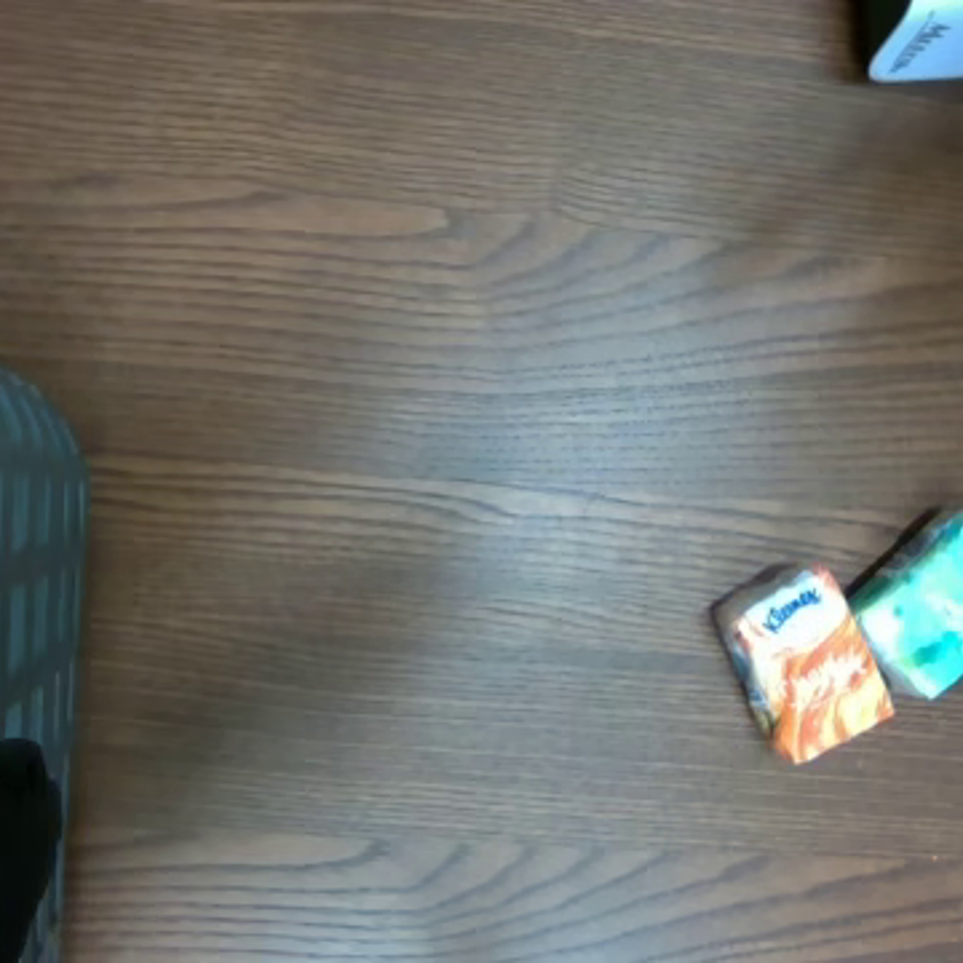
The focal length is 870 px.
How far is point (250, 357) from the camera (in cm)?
38.6
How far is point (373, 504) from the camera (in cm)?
39.0
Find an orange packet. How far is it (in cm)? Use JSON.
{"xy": [806, 667], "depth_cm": 37.5}
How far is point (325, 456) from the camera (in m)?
0.389
